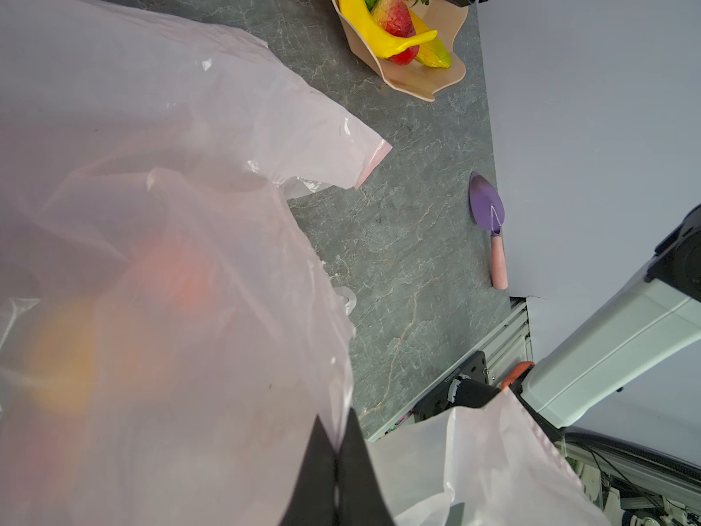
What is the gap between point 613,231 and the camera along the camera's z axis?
0.56 meters

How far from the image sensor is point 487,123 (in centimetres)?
59.9

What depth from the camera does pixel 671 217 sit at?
0.51 meters

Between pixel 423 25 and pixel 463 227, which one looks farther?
pixel 463 227

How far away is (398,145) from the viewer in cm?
41.5

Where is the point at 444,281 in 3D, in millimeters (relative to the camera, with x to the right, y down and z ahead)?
(147, 27, 485)

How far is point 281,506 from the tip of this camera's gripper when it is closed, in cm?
9.9

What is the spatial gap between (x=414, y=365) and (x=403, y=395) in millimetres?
42

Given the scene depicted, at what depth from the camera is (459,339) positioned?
51.5 centimetres

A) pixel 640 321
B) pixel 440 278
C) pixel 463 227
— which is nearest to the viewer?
pixel 640 321

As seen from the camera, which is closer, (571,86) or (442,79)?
(442,79)

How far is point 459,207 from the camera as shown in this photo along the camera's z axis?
1.714ft

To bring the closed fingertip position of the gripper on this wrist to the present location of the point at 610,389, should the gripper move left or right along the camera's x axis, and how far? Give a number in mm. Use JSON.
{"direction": "right", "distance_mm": 250}

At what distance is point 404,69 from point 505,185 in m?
0.39

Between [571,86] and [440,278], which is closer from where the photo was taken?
[440,278]

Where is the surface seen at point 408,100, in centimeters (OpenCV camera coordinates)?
(8.1, -21.9, 43.1)

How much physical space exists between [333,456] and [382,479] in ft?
0.65

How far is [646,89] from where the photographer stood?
0.49m

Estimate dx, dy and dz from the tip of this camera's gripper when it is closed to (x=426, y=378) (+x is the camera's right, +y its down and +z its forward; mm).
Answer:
(118, 111, 357)

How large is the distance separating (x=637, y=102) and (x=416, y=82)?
397mm

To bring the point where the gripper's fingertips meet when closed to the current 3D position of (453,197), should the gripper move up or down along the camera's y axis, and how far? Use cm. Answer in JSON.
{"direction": "up", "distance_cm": 15.1}

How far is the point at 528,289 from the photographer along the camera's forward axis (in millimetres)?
676

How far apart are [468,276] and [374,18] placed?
0.39 m

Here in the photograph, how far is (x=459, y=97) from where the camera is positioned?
527 mm

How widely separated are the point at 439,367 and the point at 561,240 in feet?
1.18

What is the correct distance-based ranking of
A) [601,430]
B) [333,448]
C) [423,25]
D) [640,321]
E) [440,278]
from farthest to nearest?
[601,430] → [440,278] → [423,25] → [640,321] → [333,448]

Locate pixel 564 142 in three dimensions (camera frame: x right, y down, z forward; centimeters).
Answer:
(38.2, -20.3, 56.3)
